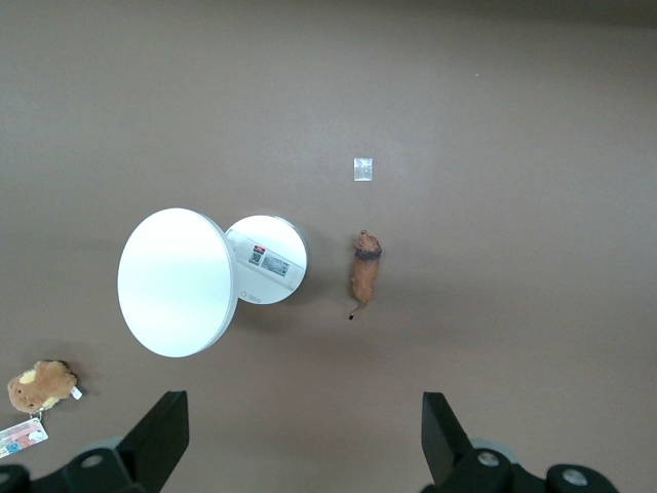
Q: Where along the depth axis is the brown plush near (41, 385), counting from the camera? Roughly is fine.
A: 544 millimetres
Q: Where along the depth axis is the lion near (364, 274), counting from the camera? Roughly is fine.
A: 497 millimetres
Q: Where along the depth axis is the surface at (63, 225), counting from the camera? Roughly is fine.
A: 548 millimetres
